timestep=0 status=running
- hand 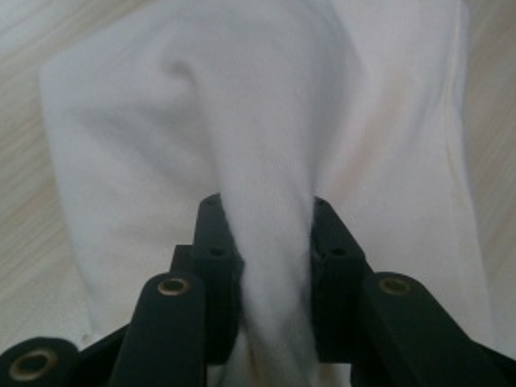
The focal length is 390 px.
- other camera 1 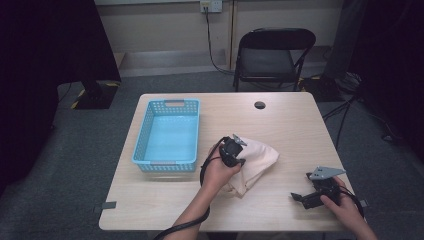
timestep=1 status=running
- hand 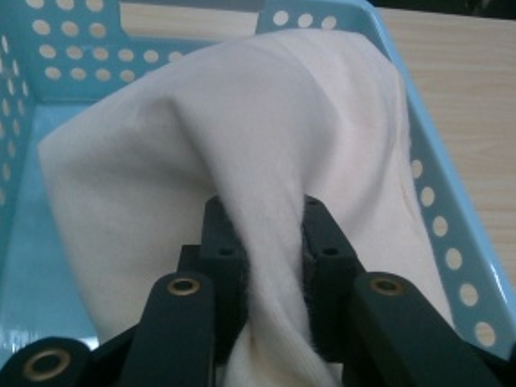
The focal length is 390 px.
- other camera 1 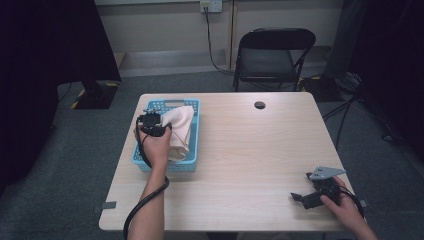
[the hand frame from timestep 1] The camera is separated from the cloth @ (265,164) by 10 centimeters.
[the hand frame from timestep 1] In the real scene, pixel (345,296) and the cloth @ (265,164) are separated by 4 centimeters, point to point.
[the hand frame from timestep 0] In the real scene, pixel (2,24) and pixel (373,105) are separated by 18 centimeters, point to point.
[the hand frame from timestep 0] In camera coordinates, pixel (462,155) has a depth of 17 centimeters.
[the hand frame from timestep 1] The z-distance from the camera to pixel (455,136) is 32 centimeters.
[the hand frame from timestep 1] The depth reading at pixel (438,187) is 18 centimeters.
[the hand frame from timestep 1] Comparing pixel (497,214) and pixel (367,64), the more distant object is pixel (497,214).
